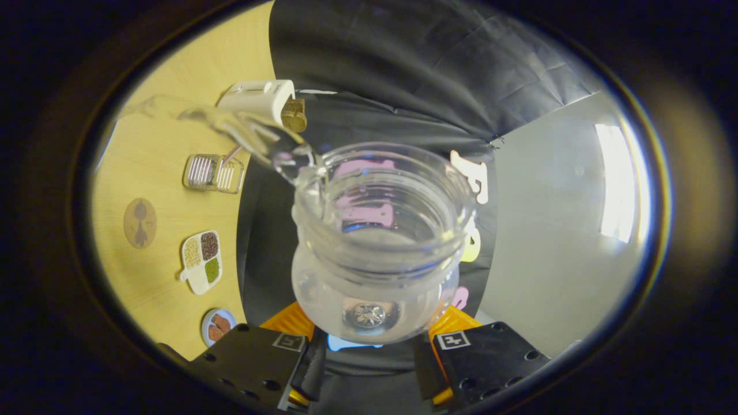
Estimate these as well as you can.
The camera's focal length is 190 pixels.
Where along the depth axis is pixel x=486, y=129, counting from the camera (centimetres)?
about 93.5cm
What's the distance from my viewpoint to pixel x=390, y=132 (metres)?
about 0.856m
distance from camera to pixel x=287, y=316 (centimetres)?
about 8.4cm
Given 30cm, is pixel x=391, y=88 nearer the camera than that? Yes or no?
no
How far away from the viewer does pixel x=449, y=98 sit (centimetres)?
about 72.7cm
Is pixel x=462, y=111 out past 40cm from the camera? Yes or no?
yes
